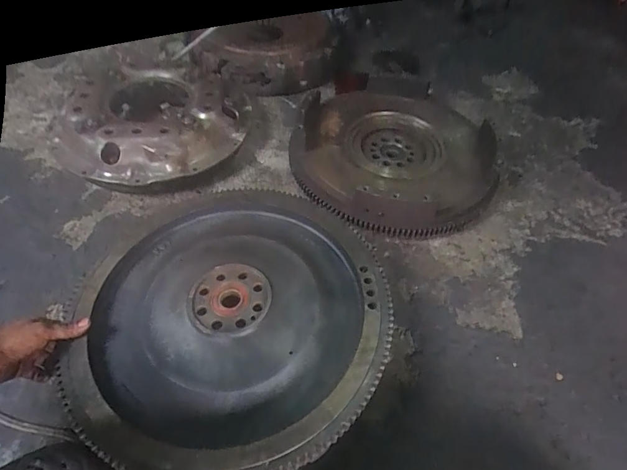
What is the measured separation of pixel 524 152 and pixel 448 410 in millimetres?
715

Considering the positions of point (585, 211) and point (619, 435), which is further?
point (585, 211)

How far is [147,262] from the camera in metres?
0.663

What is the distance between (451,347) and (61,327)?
1.977 ft

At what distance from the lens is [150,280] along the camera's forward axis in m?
0.631

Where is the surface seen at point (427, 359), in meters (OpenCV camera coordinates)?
(0.191, 0.209, 0.652)

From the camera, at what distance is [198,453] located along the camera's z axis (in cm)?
45.6

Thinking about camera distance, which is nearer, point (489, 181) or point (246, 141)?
point (489, 181)

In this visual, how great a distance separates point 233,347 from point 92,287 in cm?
25.0

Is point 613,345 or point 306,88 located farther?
point 306,88

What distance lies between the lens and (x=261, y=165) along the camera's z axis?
920 millimetres

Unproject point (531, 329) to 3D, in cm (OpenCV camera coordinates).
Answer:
(39.2, 17.1, 69.8)

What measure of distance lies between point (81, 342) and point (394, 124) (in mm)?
817

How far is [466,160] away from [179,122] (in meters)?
0.648

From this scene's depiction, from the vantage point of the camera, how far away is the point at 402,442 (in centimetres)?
56.6

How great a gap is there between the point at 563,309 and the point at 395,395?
378 mm

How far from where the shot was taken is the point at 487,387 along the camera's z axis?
0.633 m

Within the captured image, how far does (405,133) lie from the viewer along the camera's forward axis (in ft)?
3.196

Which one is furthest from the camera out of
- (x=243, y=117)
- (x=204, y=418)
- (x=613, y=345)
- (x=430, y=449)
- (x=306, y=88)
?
(x=306, y=88)

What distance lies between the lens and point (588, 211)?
2.878ft

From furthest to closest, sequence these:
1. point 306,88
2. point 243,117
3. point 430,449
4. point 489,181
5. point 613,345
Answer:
point 306,88 > point 243,117 > point 489,181 > point 613,345 > point 430,449

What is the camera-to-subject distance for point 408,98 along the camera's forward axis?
1014 millimetres

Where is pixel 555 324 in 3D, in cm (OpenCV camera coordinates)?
(44.2, 16.4, 70.8)
